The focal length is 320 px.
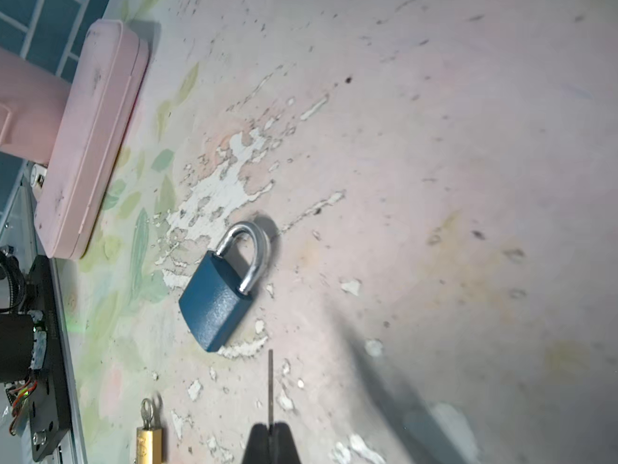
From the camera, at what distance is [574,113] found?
106 millimetres

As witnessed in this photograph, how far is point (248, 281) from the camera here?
0.496 feet

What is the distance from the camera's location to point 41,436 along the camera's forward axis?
0.241 m

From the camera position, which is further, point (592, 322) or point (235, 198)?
point (235, 198)

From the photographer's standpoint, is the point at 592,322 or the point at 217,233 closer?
the point at 592,322

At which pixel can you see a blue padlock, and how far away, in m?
[218, 300], 0.152 m

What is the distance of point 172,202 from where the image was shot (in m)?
0.213

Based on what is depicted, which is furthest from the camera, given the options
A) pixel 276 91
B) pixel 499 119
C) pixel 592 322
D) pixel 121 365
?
pixel 121 365

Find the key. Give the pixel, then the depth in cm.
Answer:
(269, 383), 14.2 cm

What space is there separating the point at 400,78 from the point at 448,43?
1.8cm

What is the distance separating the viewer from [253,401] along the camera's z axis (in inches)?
5.71

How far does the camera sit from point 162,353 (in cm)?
18.9

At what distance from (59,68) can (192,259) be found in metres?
0.418

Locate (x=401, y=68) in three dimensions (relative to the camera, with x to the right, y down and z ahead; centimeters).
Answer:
(3.5, -6.0, 13.9)

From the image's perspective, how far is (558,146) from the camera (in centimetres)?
10.6

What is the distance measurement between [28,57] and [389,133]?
1.645ft

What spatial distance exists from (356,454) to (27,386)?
33.9cm

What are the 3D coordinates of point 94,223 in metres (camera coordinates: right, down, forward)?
(-0.204, -0.007, 0.278)

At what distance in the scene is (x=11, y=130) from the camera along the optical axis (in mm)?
277
